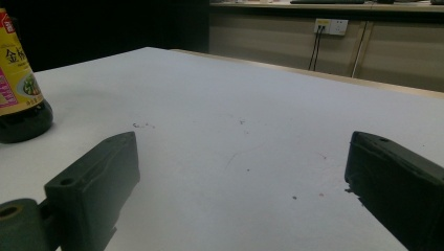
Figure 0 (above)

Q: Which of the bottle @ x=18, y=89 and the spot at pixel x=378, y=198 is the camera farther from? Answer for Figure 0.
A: The bottle @ x=18, y=89.
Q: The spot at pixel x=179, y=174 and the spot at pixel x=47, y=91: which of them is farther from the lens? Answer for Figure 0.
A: The spot at pixel x=47, y=91.
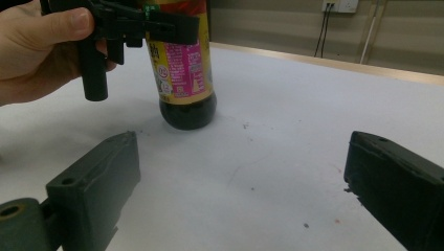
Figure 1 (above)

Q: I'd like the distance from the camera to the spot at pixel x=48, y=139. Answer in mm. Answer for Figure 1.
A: 258 millimeters.
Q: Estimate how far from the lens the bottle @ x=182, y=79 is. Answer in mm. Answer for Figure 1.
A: 215 millimeters.
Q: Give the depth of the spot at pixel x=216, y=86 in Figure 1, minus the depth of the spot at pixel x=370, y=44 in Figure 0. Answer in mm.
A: -929 millimeters.
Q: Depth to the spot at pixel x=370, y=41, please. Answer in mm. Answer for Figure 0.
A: 1275 millimeters.
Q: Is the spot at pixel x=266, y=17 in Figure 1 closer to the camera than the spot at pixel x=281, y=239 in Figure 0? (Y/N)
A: N.
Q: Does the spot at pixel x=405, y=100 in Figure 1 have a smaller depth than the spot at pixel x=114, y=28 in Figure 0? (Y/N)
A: Y.
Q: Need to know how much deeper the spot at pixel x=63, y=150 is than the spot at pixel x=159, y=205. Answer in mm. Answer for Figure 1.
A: 64 millimeters.
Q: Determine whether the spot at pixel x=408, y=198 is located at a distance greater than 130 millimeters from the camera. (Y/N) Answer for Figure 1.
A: N.
